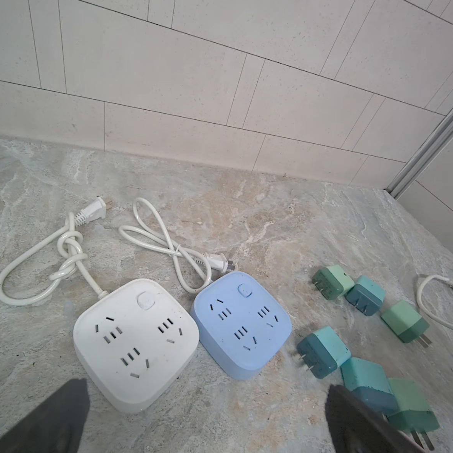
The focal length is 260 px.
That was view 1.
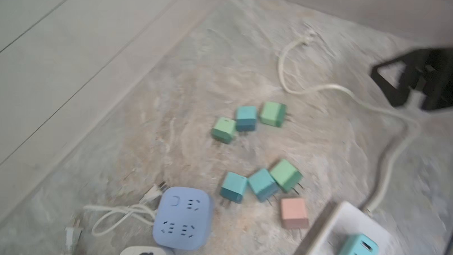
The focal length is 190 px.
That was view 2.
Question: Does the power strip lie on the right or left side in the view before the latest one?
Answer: left

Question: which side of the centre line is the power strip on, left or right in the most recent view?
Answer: right

